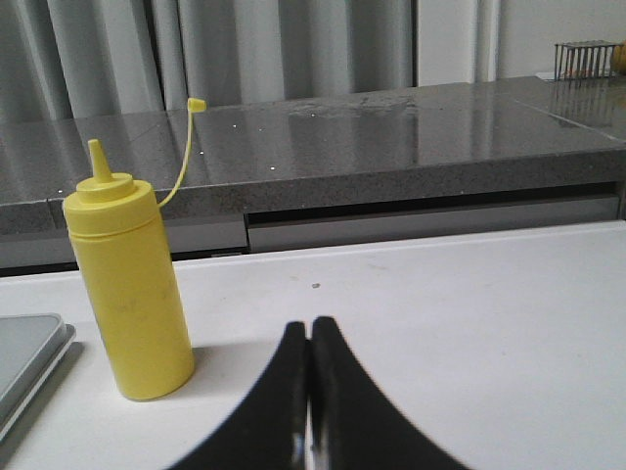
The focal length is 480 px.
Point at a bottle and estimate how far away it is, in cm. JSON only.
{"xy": [118, 239], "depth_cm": 33.1}
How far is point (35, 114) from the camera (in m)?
1.168
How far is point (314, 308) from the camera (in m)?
0.485
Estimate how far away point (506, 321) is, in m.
0.435
